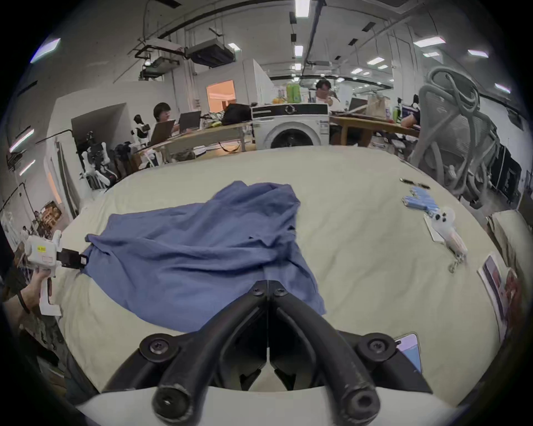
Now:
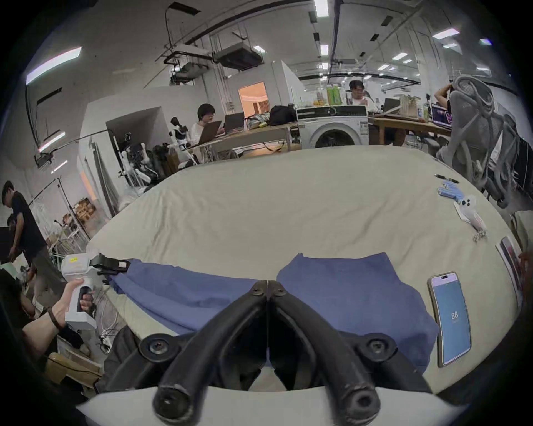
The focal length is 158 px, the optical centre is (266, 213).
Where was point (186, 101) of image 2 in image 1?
[152, 98]
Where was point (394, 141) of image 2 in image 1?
[359, 142]
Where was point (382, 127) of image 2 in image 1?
[345, 126]
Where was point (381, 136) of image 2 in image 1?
[343, 136]
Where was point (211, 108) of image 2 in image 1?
[167, 107]
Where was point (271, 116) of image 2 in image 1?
[225, 114]
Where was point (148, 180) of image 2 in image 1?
[107, 183]
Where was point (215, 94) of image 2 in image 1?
[182, 91]
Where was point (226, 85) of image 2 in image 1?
[195, 82]
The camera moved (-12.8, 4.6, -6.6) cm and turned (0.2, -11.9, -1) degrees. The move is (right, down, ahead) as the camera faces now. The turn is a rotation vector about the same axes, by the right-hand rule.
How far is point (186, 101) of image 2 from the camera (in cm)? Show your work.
Same point in image 1: (152, 98)
Lens distortion: too large to triangulate
Estimated depth ≈ 424.5 cm
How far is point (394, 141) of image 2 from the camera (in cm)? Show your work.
Same point in image 1: (359, 142)
Lens distortion: too large to triangulate
Estimated depth ≈ 138.9 cm
